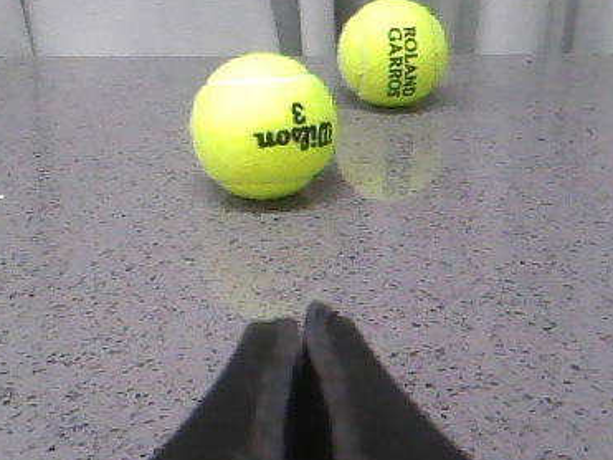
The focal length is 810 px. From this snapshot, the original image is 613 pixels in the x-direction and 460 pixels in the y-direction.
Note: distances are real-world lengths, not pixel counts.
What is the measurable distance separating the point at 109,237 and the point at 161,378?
0.108 meters

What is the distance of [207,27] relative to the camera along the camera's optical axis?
2.066ft

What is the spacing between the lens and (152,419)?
0.244 meters

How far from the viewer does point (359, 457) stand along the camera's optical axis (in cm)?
8.1

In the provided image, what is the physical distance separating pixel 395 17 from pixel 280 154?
0.172m

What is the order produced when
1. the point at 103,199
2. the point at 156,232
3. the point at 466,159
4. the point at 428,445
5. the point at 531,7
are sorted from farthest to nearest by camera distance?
the point at 531,7 > the point at 466,159 > the point at 103,199 > the point at 156,232 > the point at 428,445

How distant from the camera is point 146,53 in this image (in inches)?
25.26

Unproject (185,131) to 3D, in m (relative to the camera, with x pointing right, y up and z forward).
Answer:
(-0.072, 0.058, 0.477)

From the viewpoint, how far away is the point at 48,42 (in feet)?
2.097

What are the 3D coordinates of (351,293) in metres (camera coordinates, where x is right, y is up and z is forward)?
(0.017, -0.024, 0.308)

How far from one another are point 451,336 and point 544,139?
0.701 ft

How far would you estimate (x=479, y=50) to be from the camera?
25.44 inches

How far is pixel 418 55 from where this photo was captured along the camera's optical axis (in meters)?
0.479

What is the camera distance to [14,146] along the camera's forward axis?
457 mm

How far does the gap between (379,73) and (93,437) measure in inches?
12.09

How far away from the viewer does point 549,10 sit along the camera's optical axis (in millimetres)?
644

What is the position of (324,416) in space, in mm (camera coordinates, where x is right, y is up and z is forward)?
(2, -22, 96)

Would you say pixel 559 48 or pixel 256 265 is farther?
pixel 559 48

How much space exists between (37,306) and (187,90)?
282 millimetres

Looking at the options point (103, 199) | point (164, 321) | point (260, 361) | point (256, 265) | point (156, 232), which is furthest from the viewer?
point (103, 199)

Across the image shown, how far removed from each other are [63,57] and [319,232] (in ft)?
1.248

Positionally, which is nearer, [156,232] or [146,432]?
[146,432]

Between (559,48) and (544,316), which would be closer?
(544,316)
